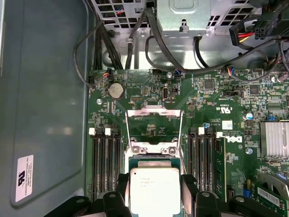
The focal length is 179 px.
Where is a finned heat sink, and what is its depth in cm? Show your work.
Location: (274, 138)
Edge pixels: (274, 122), (274, 156)
Size in the image = 156 - 122 = 34 px
Real size ≈ 4.1 cm
Distance from the camera = focal length · real size / size in the image = 179 · 4.1 / 34 = 21.6 cm
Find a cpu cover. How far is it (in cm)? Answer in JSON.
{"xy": [154, 110], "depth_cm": 23.5}
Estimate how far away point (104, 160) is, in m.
0.23
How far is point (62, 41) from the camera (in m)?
0.18
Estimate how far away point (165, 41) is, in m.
0.26
